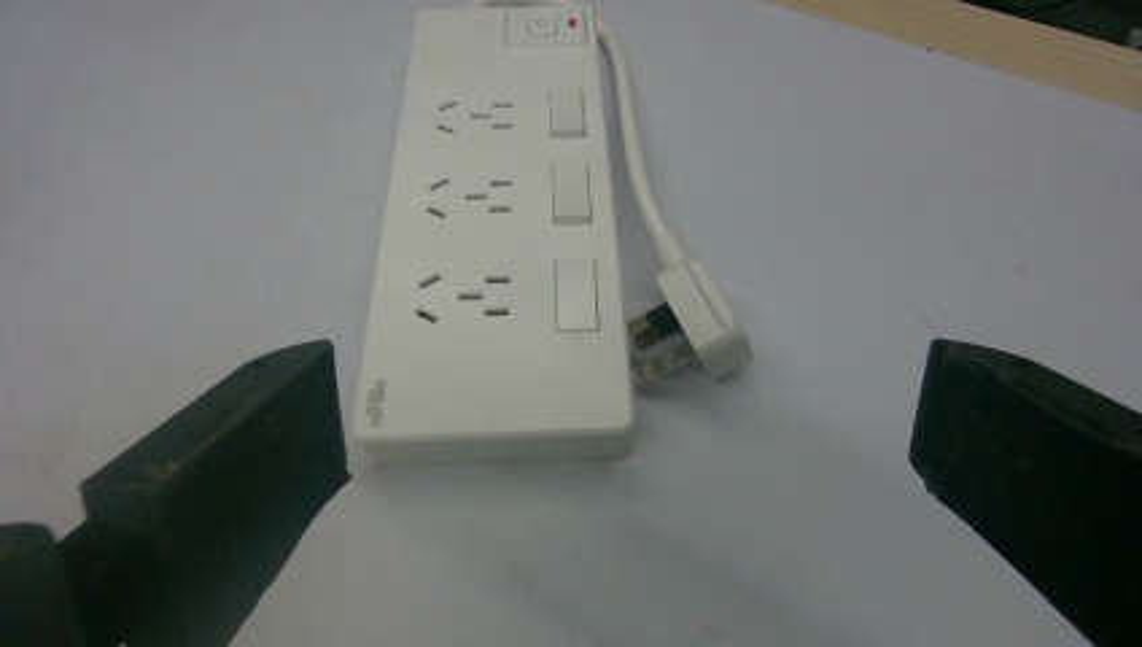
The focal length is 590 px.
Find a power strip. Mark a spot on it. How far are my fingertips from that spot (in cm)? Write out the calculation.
Where the fingertips would meet: at (616, 357), depth ≈ 11.2 cm
Power strip: at (496, 357), depth ≈ 18.7 cm
Forward = object depth - fingertip depth = 18.7 - 11.2 = 7.5 cm
Right of the fingertips ≈ -3.2 cm
Down from the fingertips ≈ 0.4 cm
Straight-line distance = sqrt(forward^2 + right^2 + down^2) = sqrt(7.5^2 + (-3.2)^2 + 0.4^2) = 8.2 cm
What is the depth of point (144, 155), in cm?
26.6
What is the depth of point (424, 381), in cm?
18.3
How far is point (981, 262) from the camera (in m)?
0.233
